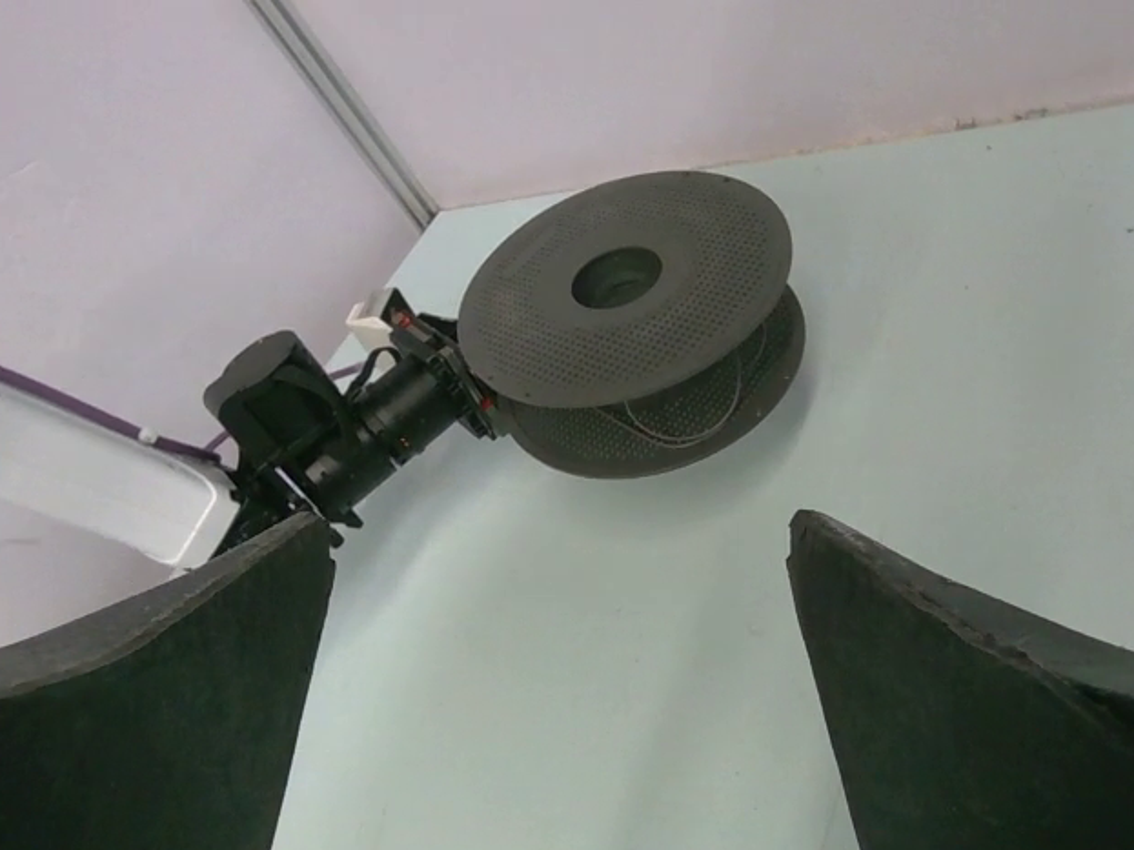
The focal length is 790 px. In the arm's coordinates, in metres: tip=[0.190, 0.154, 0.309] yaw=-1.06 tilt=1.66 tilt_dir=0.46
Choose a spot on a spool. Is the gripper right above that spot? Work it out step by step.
Spool: at (632, 326)
Where the gripper would land: below the image
Gap right in the image ≈ -0.033 m
Gap up in the image ≈ 0.248 m
Image right, in the arm's axes = (cos(yaw), sin(yaw)) = (cos(-1.06), sin(-1.06)) = (0.489, -0.872)
Image up, in the arm's axes = (-sin(yaw), cos(yaw)) = (0.872, 0.489)
Move = gap right * image right + gap up * image up = -0.033 * (0.489, -0.872) + 0.248 * (0.872, 0.489) = (0.200, 0.150) m
Goal = tip + move = (0.190, 0.154) + (0.200, 0.150) = (0.390, 0.304) m
Length of the move = sqrt(0.200^2 + 0.150^2) = 0.250 m
Lined up (within 0.02 m)? 0.250 >= 0.02, so no
